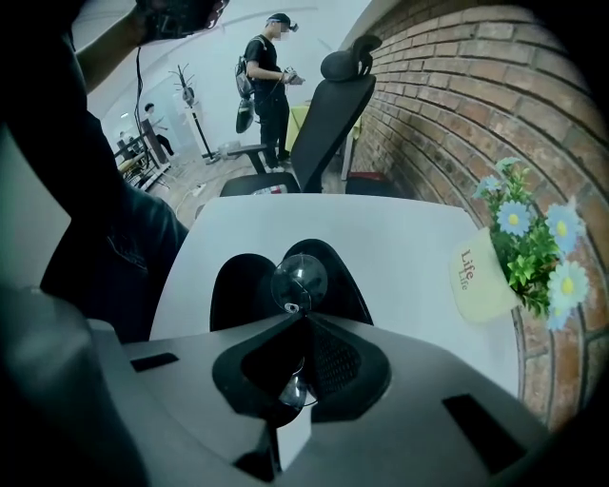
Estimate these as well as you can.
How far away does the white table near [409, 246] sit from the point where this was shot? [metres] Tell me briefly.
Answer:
I'd estimate 0.190 metres.
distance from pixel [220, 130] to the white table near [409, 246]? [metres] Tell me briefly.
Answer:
2.952 metres
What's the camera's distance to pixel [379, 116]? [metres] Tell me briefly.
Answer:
Close to 0.656 metres.
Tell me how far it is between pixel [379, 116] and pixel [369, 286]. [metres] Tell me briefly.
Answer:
Just about 1.036 metres.
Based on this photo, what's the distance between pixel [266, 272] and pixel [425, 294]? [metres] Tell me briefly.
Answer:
Just about 0.208 metres.
